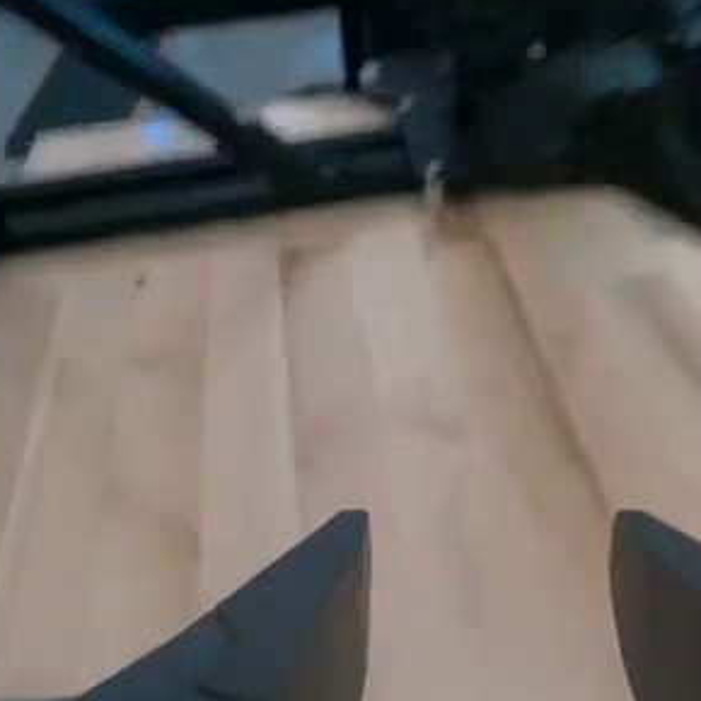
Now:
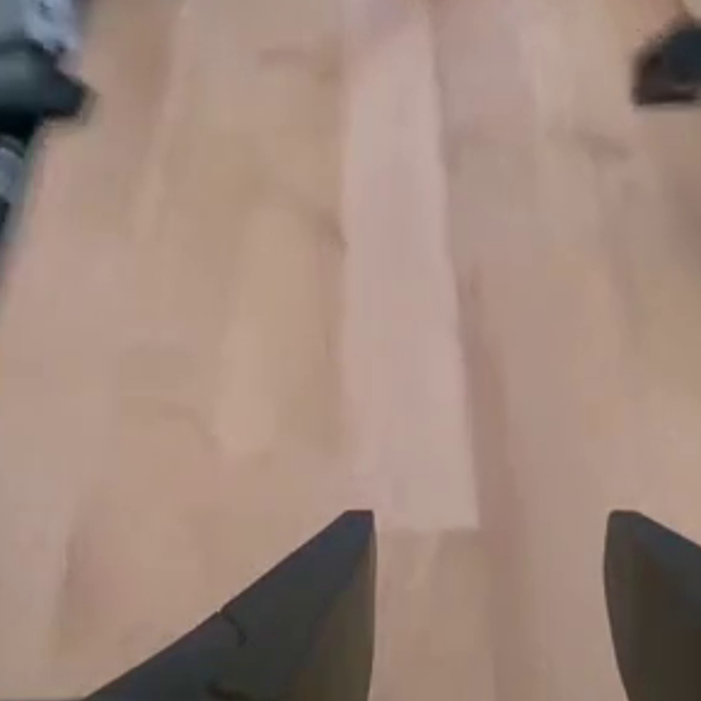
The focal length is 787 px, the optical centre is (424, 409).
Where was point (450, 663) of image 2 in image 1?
out of view
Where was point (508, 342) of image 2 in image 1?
hidden
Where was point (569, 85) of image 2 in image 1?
[410, 365]
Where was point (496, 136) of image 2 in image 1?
[344, 423]
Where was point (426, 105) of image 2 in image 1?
[280, 397]
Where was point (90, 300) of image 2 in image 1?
out of view
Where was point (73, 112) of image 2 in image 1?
out of view
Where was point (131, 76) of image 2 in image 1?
[4, 393]
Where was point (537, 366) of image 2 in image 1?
[385, 663]
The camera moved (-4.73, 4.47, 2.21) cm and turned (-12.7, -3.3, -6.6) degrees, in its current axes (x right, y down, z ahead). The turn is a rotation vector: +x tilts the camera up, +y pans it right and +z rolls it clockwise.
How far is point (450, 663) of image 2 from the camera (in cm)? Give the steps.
Match in image 1: out of view, so can't triangulate
Depth by eye ≈ 24.0 cm
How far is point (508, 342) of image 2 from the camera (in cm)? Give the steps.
Match in image 1: hidden, so can't triangulate
Depth by eye ≈ 30.5 cm
